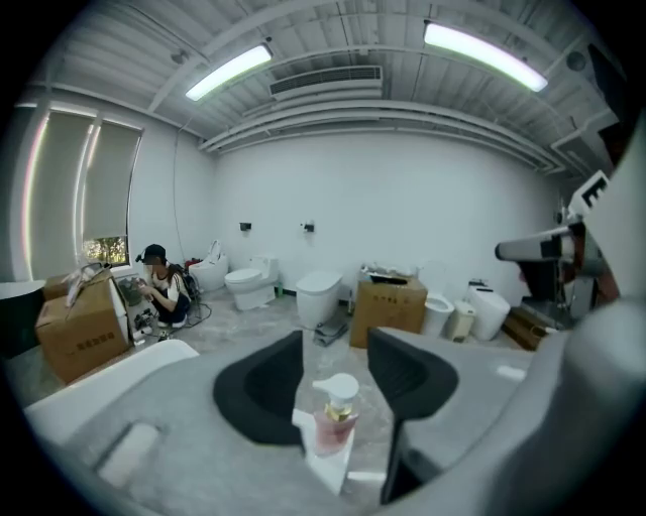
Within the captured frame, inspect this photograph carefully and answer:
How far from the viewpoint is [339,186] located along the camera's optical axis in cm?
190.9

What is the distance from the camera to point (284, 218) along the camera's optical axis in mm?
2150

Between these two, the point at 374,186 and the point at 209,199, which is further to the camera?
the point at 209,199

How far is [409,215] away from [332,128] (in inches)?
62.70

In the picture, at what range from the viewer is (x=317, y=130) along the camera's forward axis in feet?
5.996

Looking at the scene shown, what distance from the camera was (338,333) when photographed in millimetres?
1382

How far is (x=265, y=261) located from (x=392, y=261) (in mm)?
1634

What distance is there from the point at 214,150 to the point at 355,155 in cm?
275.5

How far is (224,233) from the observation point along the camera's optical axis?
2485 millimetres

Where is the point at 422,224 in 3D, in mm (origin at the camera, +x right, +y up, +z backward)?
(1167, 364, -1712)

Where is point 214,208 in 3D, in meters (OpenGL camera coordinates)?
(-2.215, 0.883, -2.499)

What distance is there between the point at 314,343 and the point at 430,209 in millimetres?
2008

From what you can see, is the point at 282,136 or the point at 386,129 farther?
the point at 282,136

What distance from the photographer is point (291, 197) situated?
2.088 metres

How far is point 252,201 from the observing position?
225.6 centimetres

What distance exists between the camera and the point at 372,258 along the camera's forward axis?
1.915 metres

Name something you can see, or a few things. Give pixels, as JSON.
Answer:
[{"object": "vent", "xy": [328, 82]}]

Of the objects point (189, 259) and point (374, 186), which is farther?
point (189, 259)
